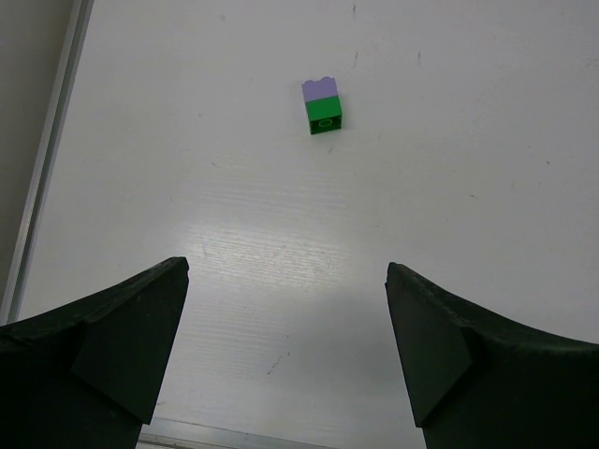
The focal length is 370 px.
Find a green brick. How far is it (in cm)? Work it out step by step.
Location: (325, 112)
Opposite edges: (308, 118), (341, 111)
Span in the image = sqrt((341 - 308)^2 + (118 - 111)^2) = 34 px
True span ≈ 3.1 cm
Distance from the camera = focal length * true span / span in the image = 370 * 3.1 / 34 = 33.7 cm
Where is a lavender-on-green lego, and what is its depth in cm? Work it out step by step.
Location: (321, 89)
Opposite edges: (303, 92), (335, 85)
Span in the image = sqrt((335 - 303)^2 + (92 - 85)^2) = 33 px
True span ≈ 3.0 cm
Distance from the camera = focal length * true span / span in the image = 370 * 3.0 / 33 = 33.6 cm
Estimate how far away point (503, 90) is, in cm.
36.0
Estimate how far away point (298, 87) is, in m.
0.378
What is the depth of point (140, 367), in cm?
10.9
